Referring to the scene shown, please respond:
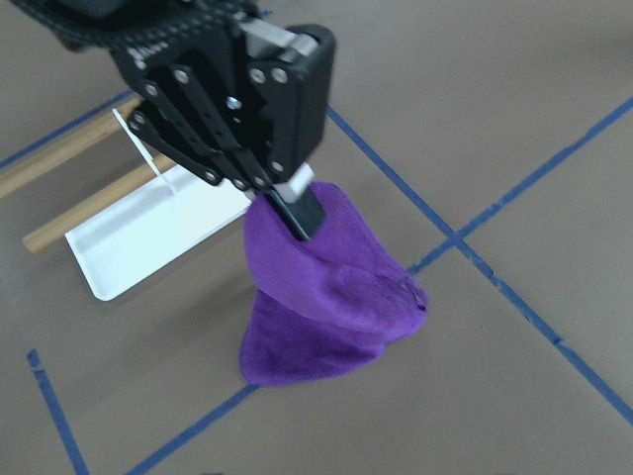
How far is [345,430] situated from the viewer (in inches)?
15.30

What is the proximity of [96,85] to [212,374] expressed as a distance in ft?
1.35

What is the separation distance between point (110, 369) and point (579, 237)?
46.5 cm

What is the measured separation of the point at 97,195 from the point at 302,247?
0.24 meters

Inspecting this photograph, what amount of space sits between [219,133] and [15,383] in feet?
1.28

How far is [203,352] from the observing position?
43.0 cm

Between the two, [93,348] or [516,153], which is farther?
[516,153]

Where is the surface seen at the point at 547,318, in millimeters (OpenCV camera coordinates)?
(207, 74, 412)

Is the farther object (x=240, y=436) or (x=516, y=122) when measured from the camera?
(x=516, y=122)

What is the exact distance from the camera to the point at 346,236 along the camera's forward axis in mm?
257

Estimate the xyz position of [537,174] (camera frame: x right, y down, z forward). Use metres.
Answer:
(0.228, -0.064, 0.474)

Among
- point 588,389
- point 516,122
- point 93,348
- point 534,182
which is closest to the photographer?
point 588,389

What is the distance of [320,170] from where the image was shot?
0.50 meters

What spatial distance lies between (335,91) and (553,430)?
0.41 metres

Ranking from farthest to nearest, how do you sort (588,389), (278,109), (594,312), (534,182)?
(534,182) → (594,312) → (588,389) → (278,109)

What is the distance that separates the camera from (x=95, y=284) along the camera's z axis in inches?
18.49

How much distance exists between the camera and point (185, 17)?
6.06 inches

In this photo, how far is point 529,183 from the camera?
0.47m

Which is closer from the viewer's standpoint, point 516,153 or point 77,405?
point 77,405

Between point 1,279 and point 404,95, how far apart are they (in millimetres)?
488

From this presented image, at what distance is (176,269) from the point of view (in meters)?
0.47

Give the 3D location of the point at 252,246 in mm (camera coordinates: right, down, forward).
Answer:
(-35, 6, 245)

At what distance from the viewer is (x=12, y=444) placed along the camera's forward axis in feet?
1.35
